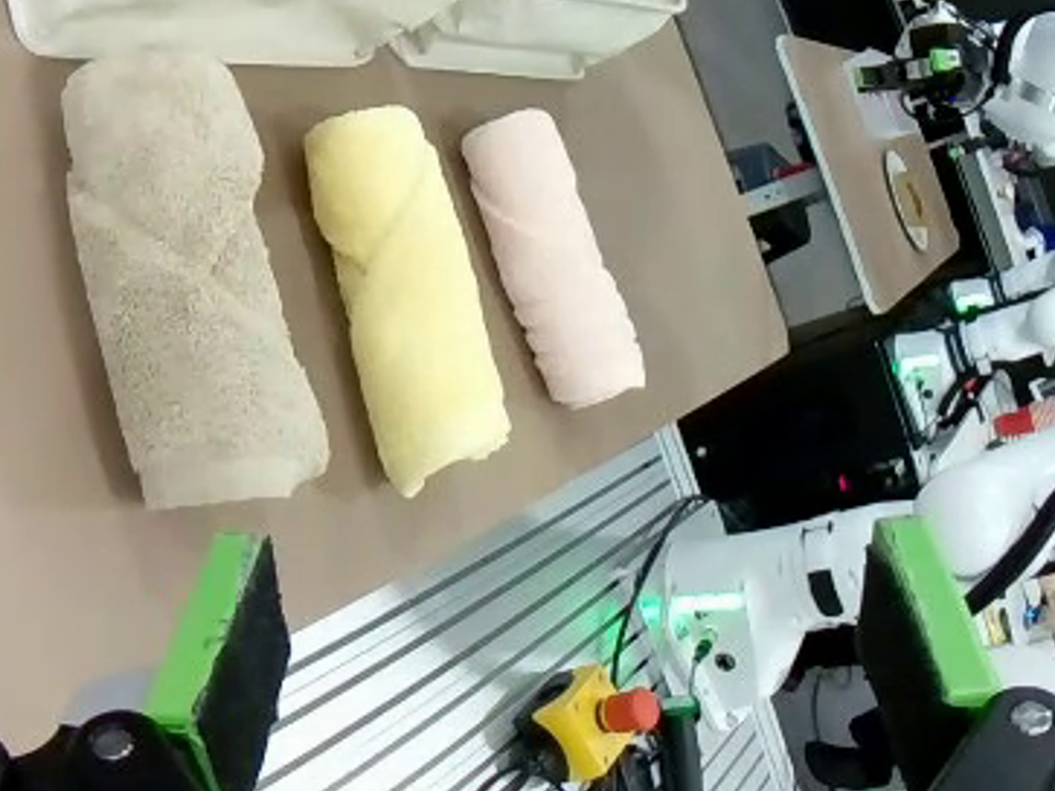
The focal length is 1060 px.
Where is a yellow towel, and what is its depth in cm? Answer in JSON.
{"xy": [376, 181], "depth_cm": 58.6}
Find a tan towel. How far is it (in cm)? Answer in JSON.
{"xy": [216, 402], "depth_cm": 42.2}
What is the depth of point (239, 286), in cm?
44.6
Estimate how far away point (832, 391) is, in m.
1.988
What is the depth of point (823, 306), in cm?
297.1
